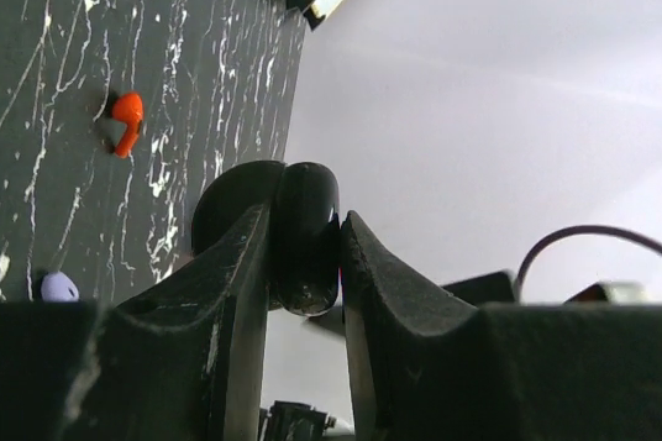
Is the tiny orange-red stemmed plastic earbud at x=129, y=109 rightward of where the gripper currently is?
Nope
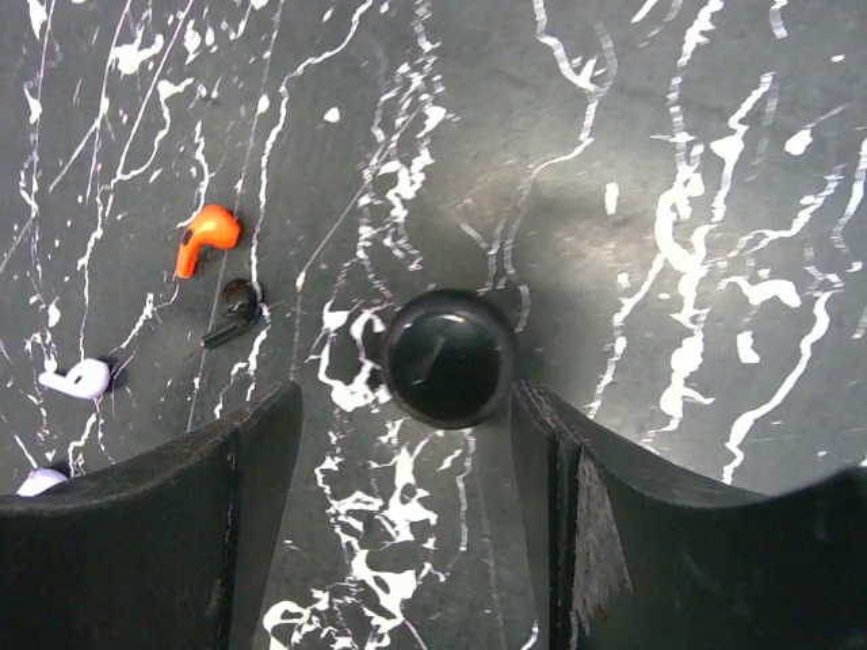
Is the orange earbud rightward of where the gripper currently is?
Nope
